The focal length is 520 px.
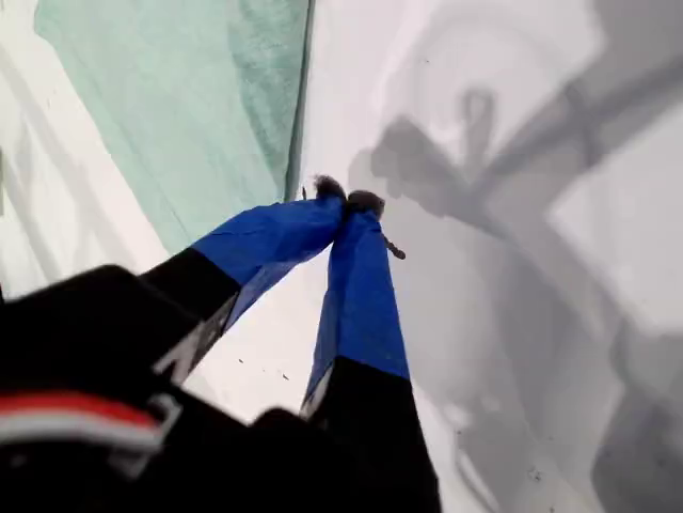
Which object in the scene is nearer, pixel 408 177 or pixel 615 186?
pixel 615 186

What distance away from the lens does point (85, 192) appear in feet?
1.273

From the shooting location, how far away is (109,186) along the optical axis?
1.168 ft

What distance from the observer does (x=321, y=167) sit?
21.2 centimetres

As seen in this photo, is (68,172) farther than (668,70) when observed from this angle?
Yes

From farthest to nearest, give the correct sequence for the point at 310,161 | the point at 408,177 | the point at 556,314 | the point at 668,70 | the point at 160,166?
the point at 160,166 > the point at 310,161 > the point at 408,177 > the point at 556,314 > the point at 668,70

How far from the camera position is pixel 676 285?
0.133 metres

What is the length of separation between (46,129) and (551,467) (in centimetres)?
42.1

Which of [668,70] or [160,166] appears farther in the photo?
[160,166]

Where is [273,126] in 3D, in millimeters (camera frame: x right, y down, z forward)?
(-27, -55, 221)

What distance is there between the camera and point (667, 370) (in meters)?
0.139

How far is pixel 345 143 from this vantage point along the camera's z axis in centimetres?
20.0

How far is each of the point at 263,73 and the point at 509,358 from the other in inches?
5.80

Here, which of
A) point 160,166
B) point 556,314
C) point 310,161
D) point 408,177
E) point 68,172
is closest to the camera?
point 556,314

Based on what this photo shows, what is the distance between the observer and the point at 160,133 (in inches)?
11.40

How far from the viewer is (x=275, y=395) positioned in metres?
0.276

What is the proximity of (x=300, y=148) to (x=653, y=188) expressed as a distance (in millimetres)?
131

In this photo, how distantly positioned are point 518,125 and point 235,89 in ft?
0.434

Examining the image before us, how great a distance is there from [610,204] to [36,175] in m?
0.463

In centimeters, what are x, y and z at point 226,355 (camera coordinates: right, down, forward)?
(-6.4, 5.7, 30.2)

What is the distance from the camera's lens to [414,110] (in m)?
0.175

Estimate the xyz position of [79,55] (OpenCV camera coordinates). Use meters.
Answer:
(-0.165, -0.129, 0.338)

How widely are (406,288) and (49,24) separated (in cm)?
32.3
